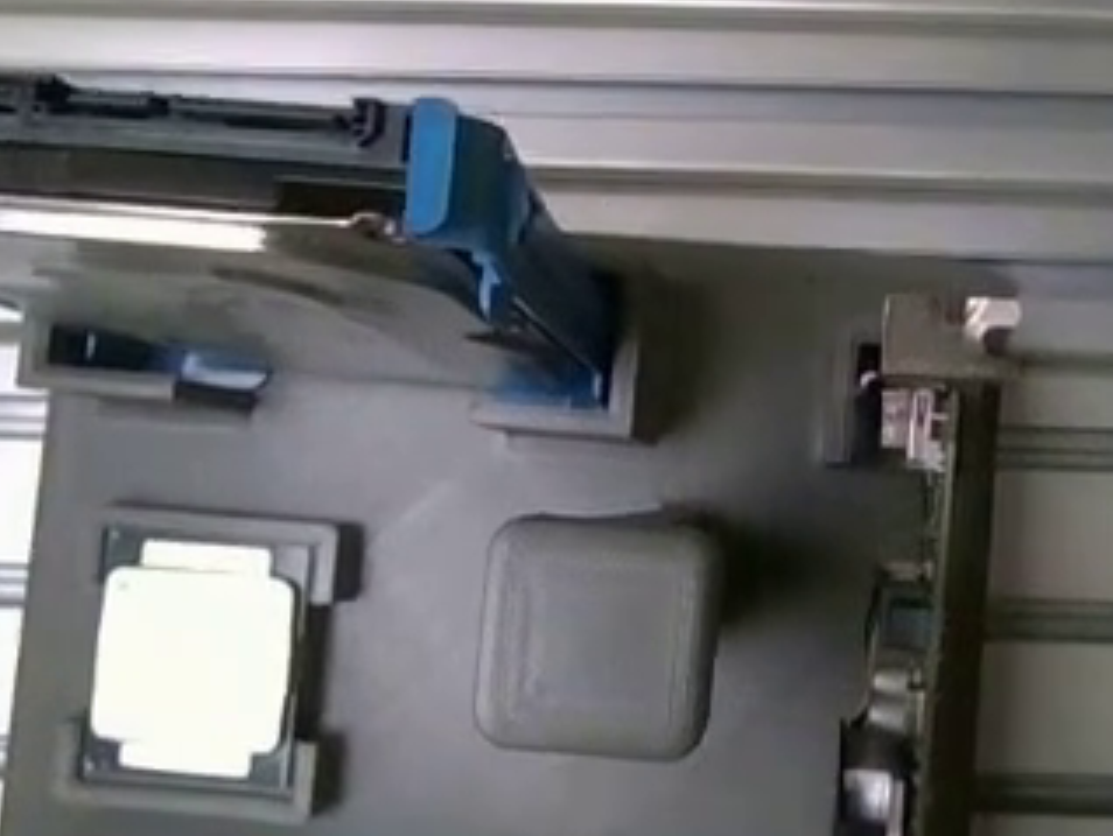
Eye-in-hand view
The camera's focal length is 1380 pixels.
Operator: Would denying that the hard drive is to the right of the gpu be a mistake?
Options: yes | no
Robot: no
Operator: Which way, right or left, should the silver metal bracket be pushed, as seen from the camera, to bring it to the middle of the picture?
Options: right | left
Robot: left
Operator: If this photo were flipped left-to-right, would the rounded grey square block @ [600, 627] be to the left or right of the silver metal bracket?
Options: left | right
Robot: right
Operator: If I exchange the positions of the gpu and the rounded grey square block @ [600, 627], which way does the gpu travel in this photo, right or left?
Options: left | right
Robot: left
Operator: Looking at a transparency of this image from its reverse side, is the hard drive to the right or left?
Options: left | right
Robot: right
